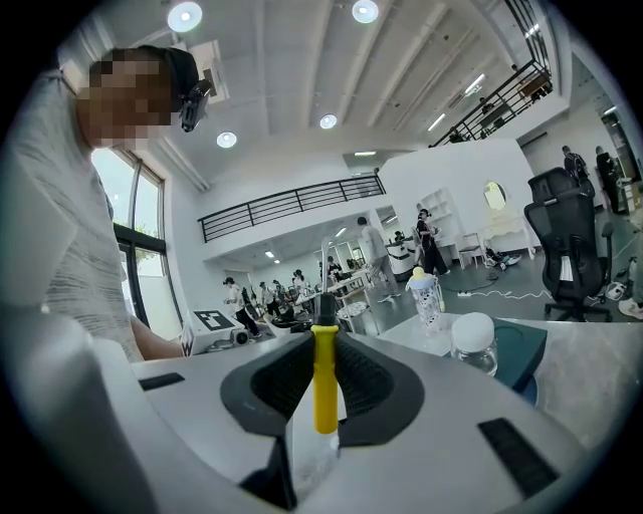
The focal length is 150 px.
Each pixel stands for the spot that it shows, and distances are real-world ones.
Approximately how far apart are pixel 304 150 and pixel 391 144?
3.542 meters

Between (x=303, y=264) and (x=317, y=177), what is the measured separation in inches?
114.54

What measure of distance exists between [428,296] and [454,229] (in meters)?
3.820

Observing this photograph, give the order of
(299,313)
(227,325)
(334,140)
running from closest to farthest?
(227,325) < (299,313) < (334,140)

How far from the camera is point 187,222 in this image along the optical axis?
2955 millimetres

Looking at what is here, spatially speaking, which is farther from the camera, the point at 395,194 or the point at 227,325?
the point at 395,194

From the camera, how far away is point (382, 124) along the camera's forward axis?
4662 mm

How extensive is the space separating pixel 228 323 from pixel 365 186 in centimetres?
523.3

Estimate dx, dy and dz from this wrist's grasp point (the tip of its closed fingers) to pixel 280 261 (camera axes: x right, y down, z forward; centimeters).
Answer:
(-153.1, 9.9, 501.5)

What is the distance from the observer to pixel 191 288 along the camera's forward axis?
256.5 cm

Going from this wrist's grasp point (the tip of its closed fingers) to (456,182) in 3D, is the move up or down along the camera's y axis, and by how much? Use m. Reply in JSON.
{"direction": "up", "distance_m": 1.722}

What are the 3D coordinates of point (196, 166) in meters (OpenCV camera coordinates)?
(-3.886, -2.755, 3.330)

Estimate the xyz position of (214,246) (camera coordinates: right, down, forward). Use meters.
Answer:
(-2.974, -0.289, 3.535)

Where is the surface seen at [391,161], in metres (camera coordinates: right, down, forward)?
(2.033, -2.959, 3.979)

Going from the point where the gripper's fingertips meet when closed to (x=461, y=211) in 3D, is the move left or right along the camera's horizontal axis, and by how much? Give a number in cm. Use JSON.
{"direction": "right", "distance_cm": 307.9}

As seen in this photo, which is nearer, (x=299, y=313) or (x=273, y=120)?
(x=299, y=313)

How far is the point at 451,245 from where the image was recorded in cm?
322.3

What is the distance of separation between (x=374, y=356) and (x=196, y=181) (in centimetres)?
532.4

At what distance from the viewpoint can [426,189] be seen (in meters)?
3.293

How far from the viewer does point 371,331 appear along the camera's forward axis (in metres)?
1.961

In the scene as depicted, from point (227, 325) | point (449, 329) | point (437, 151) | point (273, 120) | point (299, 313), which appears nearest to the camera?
point (227, 325)

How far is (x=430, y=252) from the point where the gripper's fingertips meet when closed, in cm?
402.3

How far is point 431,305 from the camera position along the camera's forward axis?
15.85 inches

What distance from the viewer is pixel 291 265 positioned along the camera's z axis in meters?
5.161

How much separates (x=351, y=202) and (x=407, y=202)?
1679 mm

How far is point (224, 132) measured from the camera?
269.0 centimetres
